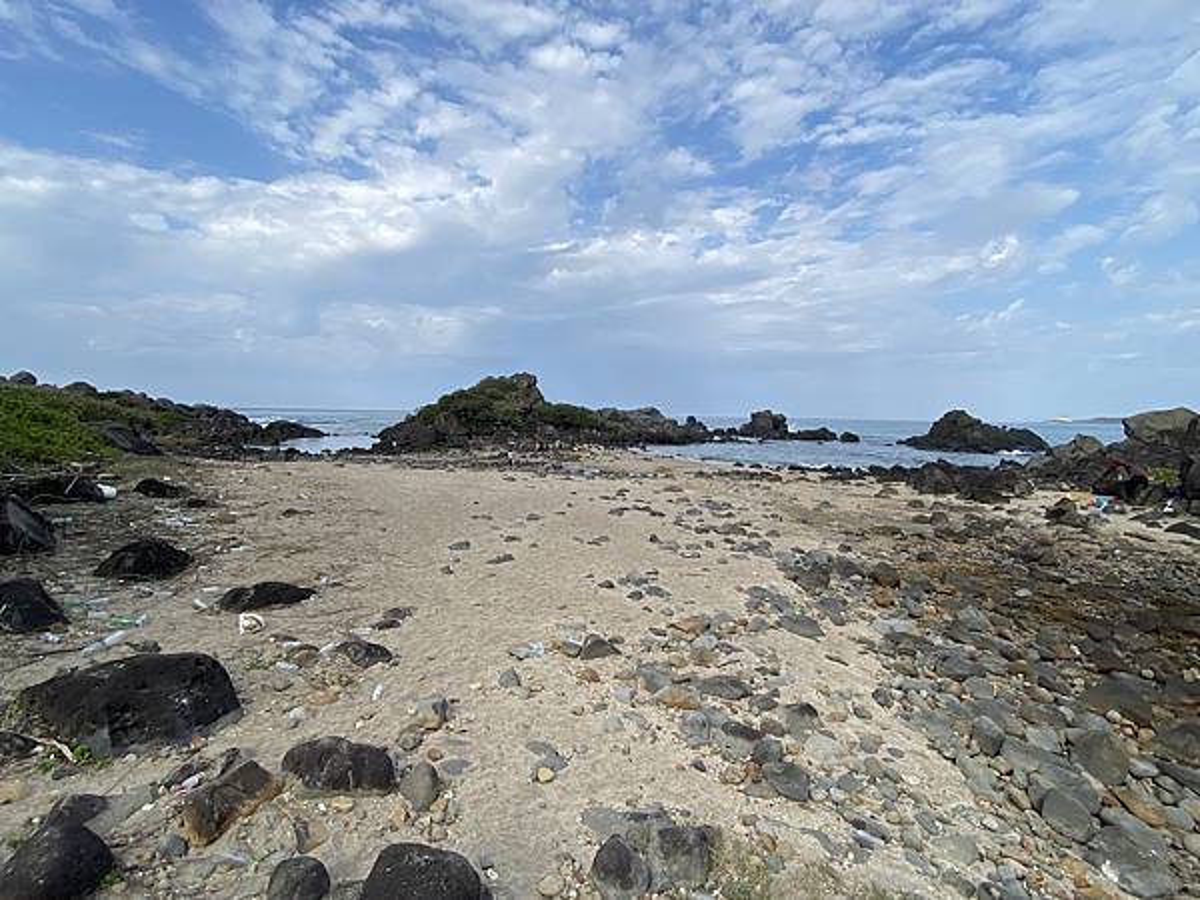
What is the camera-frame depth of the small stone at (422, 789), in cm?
407.0
